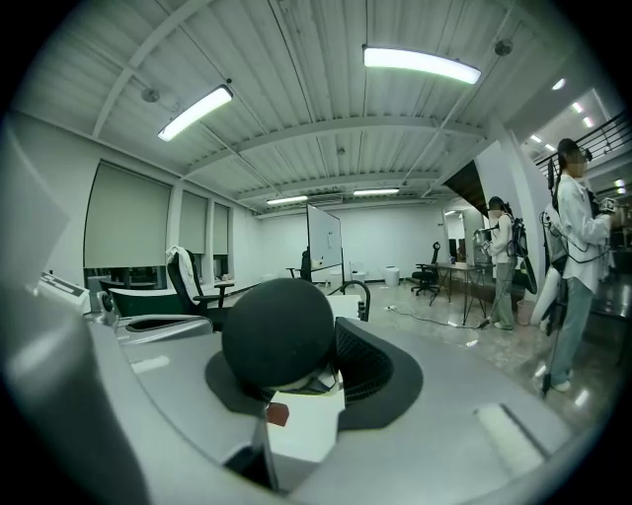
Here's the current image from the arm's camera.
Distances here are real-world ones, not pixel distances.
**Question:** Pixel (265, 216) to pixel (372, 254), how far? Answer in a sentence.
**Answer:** The vector from pixel (265, 216) to pixel (372, 254) has a length of 3.81 m.

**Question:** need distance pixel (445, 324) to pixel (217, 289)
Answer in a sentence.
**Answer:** Pixel (445, 324) and pixel (217, 289) are 4.64 m apart.

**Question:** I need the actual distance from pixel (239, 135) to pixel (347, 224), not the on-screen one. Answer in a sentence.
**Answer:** The distance of pixel (239, 135) from pixel (347, 224) is about 3.82 m.

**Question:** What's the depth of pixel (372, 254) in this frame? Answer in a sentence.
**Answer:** In camera coordinates, pixel (372, 254) has a depth of 4.62 m.

